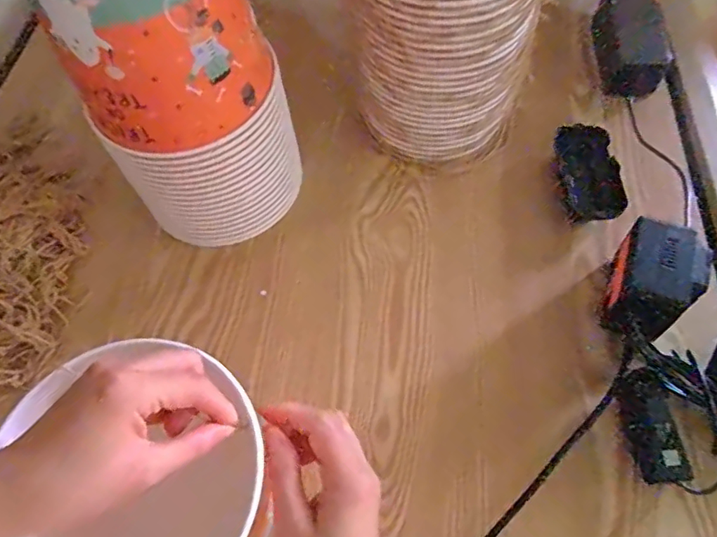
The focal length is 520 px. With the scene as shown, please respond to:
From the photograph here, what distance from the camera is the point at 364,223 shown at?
52.8 centimetres

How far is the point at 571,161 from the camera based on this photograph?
535mm

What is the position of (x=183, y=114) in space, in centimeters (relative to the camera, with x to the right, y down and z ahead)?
(-12.8, -11.2, 38.4)

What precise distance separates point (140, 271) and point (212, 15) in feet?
0.897

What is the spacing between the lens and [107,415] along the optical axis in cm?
26.1

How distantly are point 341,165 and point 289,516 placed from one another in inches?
14.15

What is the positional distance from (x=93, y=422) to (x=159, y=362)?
0.044 m

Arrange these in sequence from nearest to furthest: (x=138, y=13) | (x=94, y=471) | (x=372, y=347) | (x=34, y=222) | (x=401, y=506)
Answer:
(x=94, y=471)
(x=138, y=13)
(x=401, y=506)
(x=372, y=347)
(x=34, y=222)

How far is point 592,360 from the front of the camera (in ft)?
1.442

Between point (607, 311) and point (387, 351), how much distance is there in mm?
196

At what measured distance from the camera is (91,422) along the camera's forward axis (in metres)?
0.259

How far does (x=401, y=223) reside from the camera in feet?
1.735

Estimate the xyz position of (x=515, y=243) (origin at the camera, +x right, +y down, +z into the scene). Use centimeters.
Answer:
(15.5, -2.5, 51.8)

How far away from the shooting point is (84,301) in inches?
20.05

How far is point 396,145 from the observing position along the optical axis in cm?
56.3

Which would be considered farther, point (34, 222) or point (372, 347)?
point (34, 222)

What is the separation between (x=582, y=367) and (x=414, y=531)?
0.624ft

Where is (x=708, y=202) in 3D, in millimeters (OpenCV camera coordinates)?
(353, -67, 530)

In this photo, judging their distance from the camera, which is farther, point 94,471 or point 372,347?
point 372,347

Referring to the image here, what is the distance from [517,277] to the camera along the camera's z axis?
0.498m

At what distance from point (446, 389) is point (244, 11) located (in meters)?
0.335

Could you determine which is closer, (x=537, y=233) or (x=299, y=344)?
(x=299, y=344)

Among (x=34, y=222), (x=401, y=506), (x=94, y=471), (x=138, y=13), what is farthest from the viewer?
(x=34, y=222)
